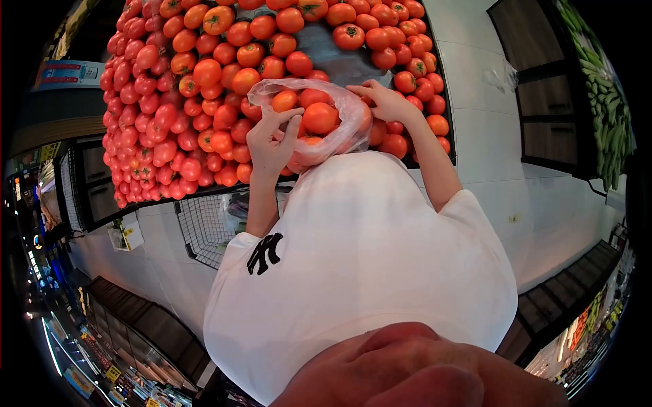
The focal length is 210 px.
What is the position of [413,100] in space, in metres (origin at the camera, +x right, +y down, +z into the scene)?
(0.237, -0.265, 0.465)

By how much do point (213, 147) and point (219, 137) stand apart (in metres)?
0.031

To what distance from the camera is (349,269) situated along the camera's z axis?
21.4 cm

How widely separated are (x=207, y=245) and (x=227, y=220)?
224 mm

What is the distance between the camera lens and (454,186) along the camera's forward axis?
0.392 meters

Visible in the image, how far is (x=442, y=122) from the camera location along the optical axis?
0.482m

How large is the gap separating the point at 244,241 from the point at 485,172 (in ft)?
5.583

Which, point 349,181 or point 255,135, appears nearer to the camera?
point 255,135

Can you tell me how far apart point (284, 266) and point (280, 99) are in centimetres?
35.3

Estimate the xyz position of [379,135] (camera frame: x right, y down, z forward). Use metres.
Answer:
(0.129, -0.153, 0.458)

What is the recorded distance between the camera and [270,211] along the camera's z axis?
363 mm

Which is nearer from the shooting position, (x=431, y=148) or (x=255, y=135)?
(x=255, y=135)

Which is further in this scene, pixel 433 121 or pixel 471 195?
pixel 433 121

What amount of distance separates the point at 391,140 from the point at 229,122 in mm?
404

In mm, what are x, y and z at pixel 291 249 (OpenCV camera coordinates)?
(-39, 58, 246)

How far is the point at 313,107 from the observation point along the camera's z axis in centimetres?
38.4

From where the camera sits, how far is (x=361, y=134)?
0.428m

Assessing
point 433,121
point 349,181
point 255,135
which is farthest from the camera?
point 433,121

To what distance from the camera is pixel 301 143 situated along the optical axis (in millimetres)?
349

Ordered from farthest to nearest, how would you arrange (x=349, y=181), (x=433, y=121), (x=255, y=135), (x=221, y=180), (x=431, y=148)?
(x=221, y=180)
(x=433, y=121)
(x=431, y=148)
(x=349, y=181)
(x=255, y=135)

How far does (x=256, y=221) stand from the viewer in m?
0.381

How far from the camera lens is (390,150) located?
19.59 inches

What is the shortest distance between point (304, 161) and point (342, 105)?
0.128 meters
